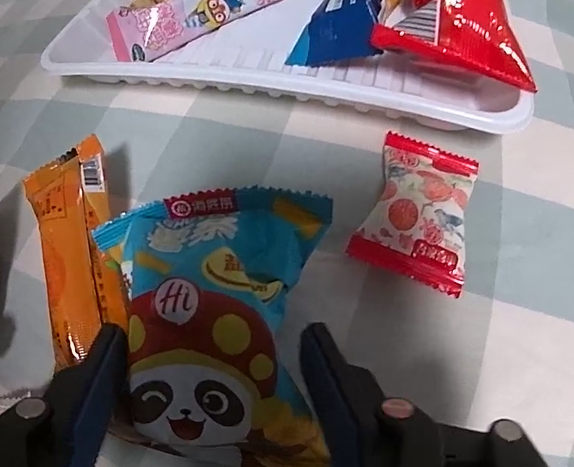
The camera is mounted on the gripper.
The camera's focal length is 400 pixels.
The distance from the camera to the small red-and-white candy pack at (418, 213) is 13.9 centimetres.
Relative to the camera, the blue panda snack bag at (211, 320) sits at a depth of 10.8 centimetres.
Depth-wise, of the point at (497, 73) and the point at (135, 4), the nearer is the point at (497, 73).
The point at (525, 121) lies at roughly 14.0 centimetres from the camera.
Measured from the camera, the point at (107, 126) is 19.6 centimetres away.
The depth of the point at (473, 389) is 12.4 centimetres.
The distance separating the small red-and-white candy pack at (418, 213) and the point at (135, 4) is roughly 23.3 centimetres.
